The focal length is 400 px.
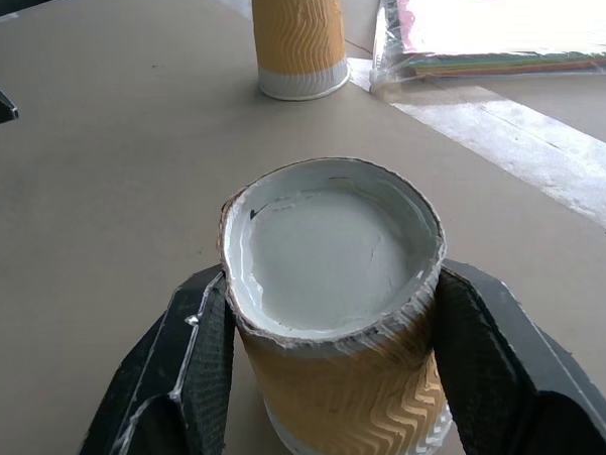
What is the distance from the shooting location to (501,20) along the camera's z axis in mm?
279

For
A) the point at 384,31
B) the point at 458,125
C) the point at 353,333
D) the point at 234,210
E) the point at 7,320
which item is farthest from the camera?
the point at 384,31

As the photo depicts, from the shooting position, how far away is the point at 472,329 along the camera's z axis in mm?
73

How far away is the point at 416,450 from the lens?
0.345 ft

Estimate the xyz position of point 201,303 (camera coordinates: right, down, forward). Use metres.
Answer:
(-0.021, 0.015, 0.079)

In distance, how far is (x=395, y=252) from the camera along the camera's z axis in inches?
3.76

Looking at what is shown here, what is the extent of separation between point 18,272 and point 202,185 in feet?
0.366

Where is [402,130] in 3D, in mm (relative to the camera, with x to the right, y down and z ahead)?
(61, -60, 247)

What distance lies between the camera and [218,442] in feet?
0.251

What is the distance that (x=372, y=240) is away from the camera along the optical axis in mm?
99

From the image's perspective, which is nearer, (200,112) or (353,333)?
(353,333)

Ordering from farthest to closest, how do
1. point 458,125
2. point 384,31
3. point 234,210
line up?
point 384,31 > point 458,125 > point 234,210

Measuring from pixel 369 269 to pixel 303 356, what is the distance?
0.026 meters

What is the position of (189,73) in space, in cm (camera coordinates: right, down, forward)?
(-9.4, -12.7, 32.4)

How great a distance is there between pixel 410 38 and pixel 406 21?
0.087 ft

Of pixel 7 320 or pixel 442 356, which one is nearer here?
pixel 442 356

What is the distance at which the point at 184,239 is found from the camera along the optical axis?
0.212 meters

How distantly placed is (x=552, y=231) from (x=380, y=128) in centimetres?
11.3

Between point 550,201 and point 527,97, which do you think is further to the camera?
point 527,97

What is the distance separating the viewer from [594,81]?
0.250m

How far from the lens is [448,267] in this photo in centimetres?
8.9

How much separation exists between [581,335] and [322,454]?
0.377ft

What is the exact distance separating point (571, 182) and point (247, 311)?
192 millimetres
